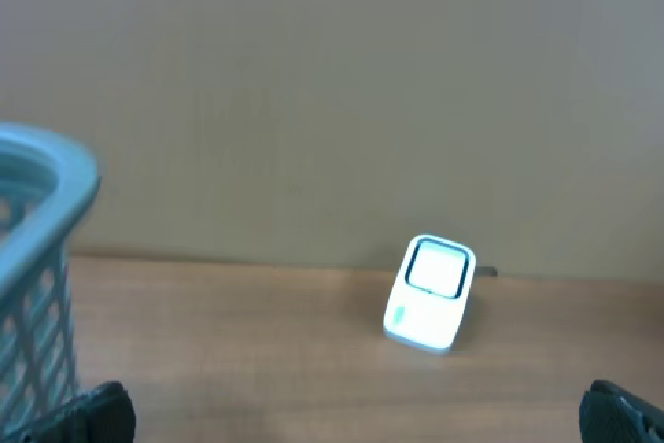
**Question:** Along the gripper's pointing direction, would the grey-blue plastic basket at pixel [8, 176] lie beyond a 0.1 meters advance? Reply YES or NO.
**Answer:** YES

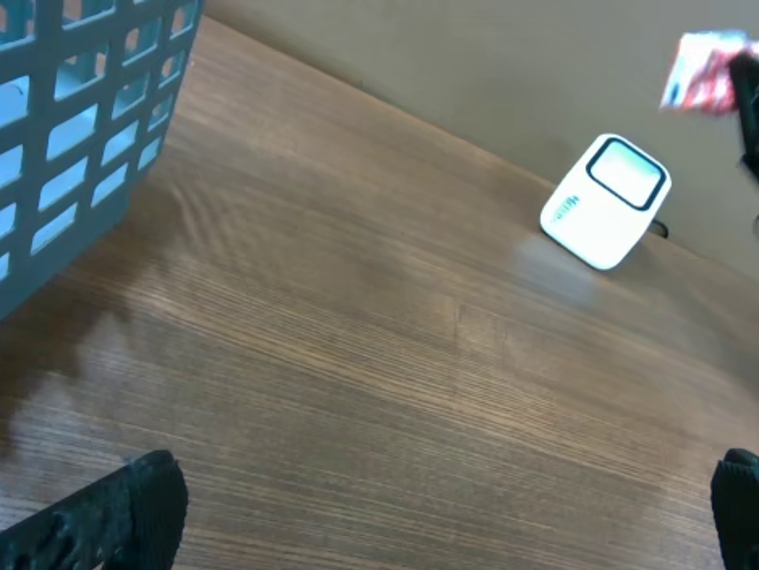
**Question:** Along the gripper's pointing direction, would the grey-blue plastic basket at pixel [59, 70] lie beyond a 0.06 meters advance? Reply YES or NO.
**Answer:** YES

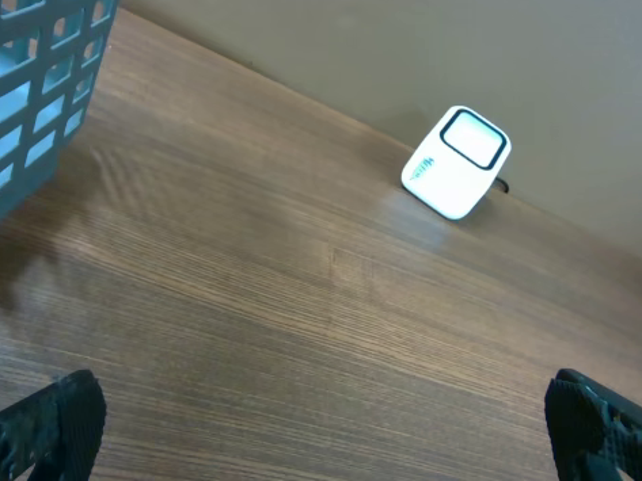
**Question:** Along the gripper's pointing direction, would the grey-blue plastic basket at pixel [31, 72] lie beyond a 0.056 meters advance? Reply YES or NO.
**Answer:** YES

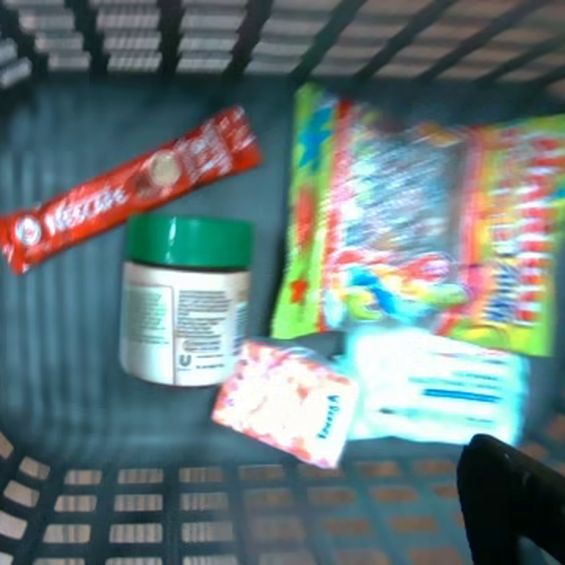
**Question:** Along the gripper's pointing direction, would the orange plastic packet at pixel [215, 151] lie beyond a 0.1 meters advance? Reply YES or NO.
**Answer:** YES

